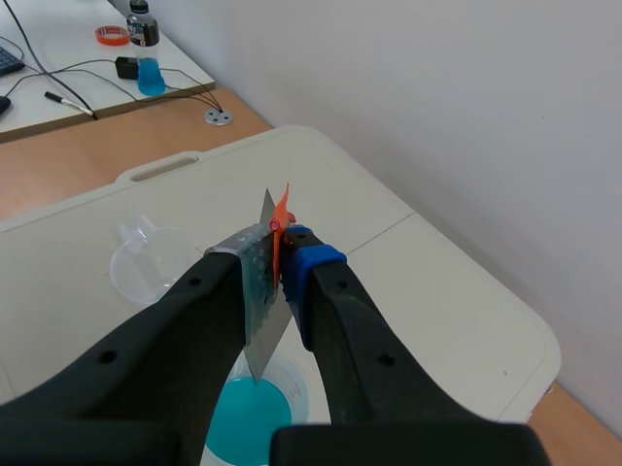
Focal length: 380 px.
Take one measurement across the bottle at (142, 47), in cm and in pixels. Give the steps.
Physical size ≈ 5.8 cm
Edge pixels: (134, 49), (157, 45)
Size in the image = √((157 - 134)² + (49 - 45)²) = 23 px
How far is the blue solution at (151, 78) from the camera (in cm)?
92.9
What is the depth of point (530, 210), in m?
0.594
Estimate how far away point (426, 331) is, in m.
0.460
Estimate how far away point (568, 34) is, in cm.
46.5
